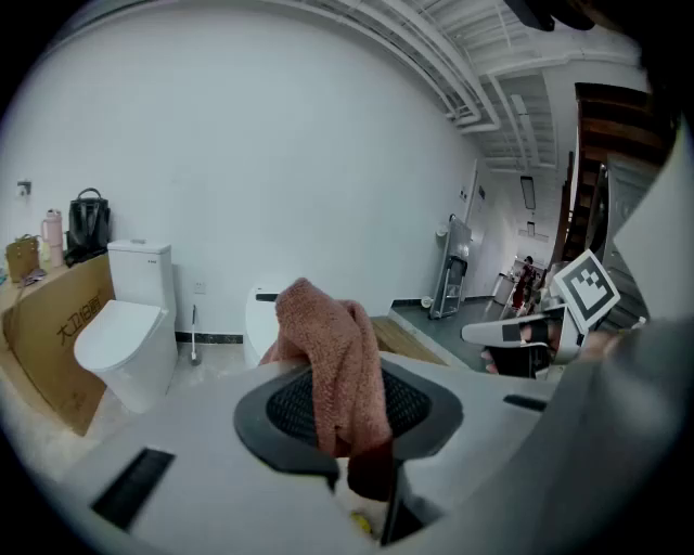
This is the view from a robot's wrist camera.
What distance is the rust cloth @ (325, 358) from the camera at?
Approximately 78 millimetres.
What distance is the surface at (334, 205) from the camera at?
Approximately 1030 millimetres.
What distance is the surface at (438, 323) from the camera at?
Approximately 1534 millimetres.
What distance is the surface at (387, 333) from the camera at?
Approximately 1343 millimetres.
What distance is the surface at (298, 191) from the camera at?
Approximately 893 millimetres.
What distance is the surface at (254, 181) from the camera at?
Approximately 756 millimetres.
